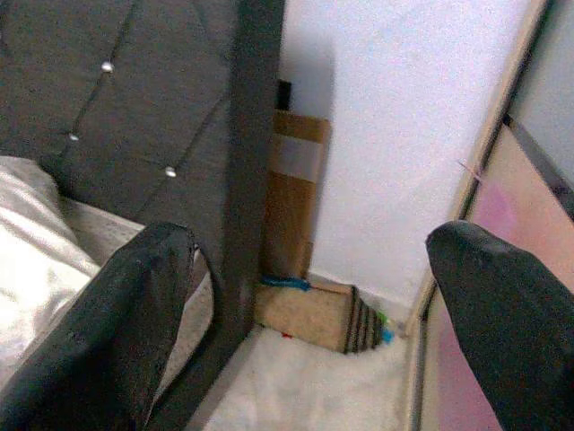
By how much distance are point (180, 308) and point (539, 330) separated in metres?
0.077

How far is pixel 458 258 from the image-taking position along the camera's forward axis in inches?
3.45

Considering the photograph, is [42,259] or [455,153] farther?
[455,153]

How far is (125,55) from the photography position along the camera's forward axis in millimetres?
660

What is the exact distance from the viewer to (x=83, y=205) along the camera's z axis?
2.853 ft

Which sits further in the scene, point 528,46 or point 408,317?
point 408,317

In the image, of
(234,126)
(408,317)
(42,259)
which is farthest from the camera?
(408,317)

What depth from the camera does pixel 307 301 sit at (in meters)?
1.139

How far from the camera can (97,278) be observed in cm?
6.7

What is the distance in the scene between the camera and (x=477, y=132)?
883 millimetres

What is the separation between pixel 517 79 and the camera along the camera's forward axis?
2.590 ft

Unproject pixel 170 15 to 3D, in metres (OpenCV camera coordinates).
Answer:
(-0.190, -0.326, 0.599)

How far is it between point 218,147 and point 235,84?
117mm

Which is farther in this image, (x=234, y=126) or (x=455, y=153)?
(x=455, y=153)

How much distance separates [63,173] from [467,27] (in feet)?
3.233

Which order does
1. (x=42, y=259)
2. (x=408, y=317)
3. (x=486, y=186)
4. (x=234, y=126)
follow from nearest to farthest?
(x=42, y=259) → (x=234, y=126) → (x=486, y=186) → (x=408, y=317)

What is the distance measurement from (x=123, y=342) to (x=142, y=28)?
27.33 inches

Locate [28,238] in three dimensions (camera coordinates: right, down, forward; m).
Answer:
(-0.370, 0.035, 0.524)

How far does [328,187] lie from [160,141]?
0.527m

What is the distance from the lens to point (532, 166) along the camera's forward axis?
571mm

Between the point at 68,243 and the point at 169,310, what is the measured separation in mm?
537

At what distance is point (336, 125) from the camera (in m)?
0.991

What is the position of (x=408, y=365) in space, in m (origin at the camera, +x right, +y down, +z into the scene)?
(0.346, 0.429, 1.026)
